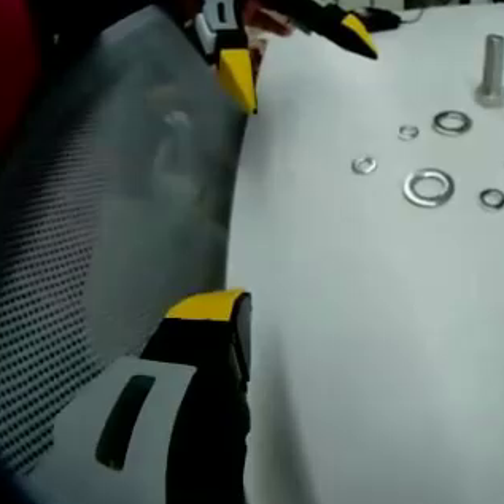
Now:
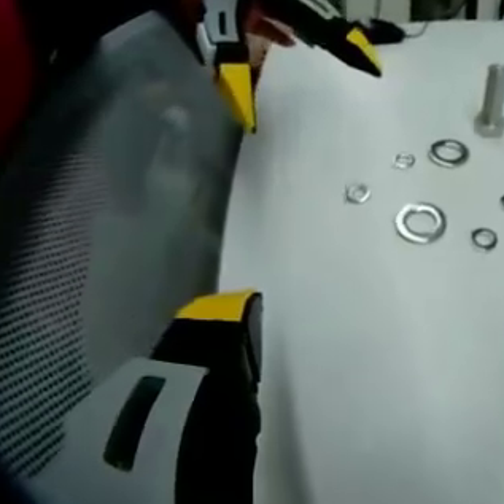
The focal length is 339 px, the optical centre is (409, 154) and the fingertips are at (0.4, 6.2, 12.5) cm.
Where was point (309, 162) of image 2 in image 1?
[312, 142]
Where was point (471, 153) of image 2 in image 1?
[474, 122]
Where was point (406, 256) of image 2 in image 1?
[415, 220]
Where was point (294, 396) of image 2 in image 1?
[293, 392]
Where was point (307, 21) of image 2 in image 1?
[304, 10]
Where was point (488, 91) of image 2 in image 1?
[487, 63]
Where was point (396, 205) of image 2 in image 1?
[403, 173]
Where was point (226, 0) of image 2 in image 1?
out of view
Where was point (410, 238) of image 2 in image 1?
[418, 202]
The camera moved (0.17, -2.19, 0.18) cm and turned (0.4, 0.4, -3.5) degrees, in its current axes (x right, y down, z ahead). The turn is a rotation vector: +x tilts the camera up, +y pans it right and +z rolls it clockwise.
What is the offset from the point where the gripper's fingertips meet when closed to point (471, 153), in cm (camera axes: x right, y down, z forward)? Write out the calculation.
Match in image 1: (474, 122)
Lens distortion: small
Corrected for the turn = (474, 122) rotated by (-0.4, -0.4, 3.5) degrees = (473, 128)
Disparity in y = 128 - 153 = -25 px
Pixels from centre = 128 - 154 = -26 px
Depth = (focal length * move down - pixels from centre * move ahead) / disparity = (339 * (-2.19) - (-26) * 0.18) / (-25) = (-742.41 - (-4.68)) / (-25) = -737.73 / (-25) = 29.5 cm
Right of the camera = (x - centre x) * depth / focal length = (471 - 409) * 29.5 / 339 = 5.4 cm
Down from the camera = (y - centre y) * depth / focal length = (153 - 154) * 29.5 / 339 = -0.1 cm
Offset = (right, down, depth) - fingertips = (5.4, -0.1, 29.5) - (0.4, 6.2, 12.5) = (5.0, -6.3, 17.0) cm
Is that point where the fingertips would close? no
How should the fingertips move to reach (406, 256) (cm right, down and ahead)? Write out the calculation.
Match in image 1: (415, 220)
Lens distortion: too large to triangulate
Depth by eye: about 21.0 cm
Right of the camera: about -0.2 cm
Down from the camera: about 6.5 cm
Offset = (right, down, depth) - fingertips = (-0.2, 6.5, 21.0) - (0.4, 6.2, 12.5) = (-0.6, 0.3, 8.5) cm
Is that point where the fingertips would close? no
